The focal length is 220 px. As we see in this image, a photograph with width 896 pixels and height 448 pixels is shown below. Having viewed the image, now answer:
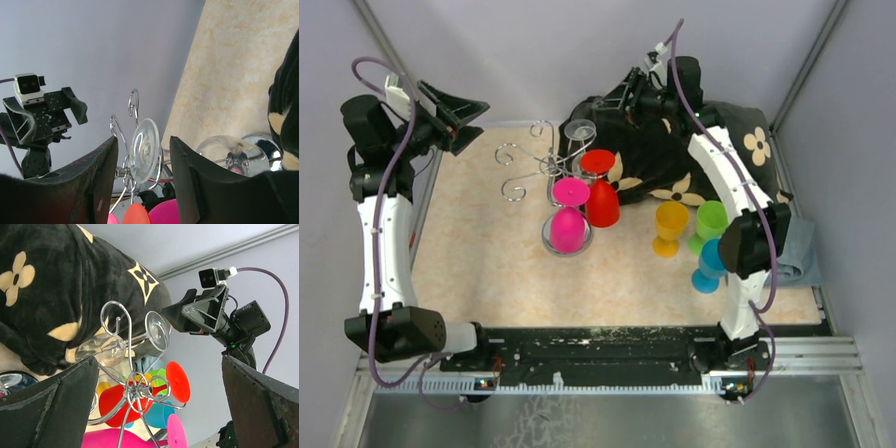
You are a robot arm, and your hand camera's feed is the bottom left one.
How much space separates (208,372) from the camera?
3.120 ft

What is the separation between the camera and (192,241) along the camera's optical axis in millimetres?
825

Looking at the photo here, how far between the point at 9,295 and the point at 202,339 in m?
0.75

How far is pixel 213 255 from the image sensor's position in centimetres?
93.9

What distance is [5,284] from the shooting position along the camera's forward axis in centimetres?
46.0

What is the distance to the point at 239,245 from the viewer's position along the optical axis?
88.2 cm

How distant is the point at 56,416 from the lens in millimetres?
93

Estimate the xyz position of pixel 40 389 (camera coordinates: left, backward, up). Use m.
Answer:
(0.045, -0.090, -0.022)

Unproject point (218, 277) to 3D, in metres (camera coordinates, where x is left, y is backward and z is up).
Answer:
(-0.149, -0.449, 0.125)

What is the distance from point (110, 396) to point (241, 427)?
352 millimetres

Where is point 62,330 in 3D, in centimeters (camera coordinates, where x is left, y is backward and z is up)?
(17.9, -44.7, 1.0)

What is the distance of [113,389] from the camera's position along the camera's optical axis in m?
0.45

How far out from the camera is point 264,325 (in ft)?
1.43

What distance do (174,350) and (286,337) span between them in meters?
0.48

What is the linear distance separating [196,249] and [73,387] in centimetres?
90.4

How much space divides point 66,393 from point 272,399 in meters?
0.09

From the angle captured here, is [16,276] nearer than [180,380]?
No

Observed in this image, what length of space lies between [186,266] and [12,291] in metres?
0.76

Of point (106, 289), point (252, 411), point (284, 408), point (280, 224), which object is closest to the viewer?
point (284, 408)

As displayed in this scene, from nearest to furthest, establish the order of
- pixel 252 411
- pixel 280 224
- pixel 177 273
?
pixel 252 411
pixel 280 224
pixel 177 273

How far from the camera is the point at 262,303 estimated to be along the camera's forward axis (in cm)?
84.8

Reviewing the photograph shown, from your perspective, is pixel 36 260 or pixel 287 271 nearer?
pixel 36 260

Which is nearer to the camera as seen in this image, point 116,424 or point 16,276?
point 116,424
